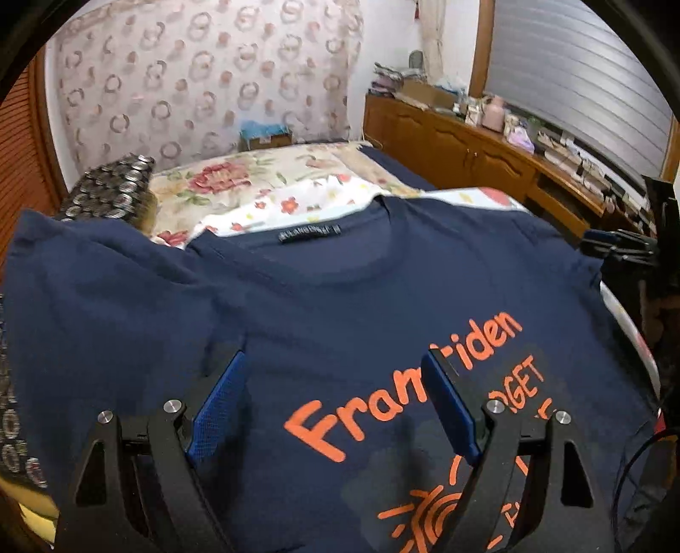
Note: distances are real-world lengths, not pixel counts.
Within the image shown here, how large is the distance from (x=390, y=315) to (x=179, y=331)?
0.141 meters

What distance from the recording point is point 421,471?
11.1cm

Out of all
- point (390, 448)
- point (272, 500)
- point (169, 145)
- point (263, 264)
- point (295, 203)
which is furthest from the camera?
point (169, 145)

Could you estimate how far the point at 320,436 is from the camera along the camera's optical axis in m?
0.125

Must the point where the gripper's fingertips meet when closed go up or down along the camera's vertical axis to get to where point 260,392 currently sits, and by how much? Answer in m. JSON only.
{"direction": "down", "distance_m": 0.026}

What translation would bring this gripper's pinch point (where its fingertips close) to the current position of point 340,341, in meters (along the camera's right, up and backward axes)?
(0.005, 0.000, -0.036)

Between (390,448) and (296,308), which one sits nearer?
(390,448)

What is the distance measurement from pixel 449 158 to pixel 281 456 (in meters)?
1.606

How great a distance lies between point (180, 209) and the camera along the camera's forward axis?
755 millimetres

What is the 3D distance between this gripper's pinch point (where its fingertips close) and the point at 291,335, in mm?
45

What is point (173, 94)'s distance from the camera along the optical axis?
1.104 metres

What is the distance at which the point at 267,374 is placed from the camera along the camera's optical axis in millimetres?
147

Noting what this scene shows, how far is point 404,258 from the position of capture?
22.6 cm

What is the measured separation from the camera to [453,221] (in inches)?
10.53

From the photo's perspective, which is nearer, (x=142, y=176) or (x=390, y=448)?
(x=390, y=448)

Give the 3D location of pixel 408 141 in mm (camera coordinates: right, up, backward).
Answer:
(511, 984, -1535)

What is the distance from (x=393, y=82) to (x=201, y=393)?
205.1 cm

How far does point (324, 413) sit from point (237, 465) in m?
0.057

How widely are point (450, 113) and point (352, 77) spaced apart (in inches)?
32.69

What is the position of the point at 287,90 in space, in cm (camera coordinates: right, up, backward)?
(-31.4, 136.9, -144.0)

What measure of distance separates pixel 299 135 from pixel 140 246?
1920 mm

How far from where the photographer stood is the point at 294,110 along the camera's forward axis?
1.564 meters

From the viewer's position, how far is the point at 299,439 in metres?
0.123

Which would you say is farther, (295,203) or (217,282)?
(295,203)

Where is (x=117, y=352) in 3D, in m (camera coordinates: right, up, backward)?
(-0.108, -0.033, -0.096)

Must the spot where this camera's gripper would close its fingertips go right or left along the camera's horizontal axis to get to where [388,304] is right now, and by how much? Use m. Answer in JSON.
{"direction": "right", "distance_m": 0.041}

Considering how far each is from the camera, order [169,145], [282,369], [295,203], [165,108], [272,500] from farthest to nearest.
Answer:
[169,145] > [165,108] > [295,203] > [282,369] > [272,500]
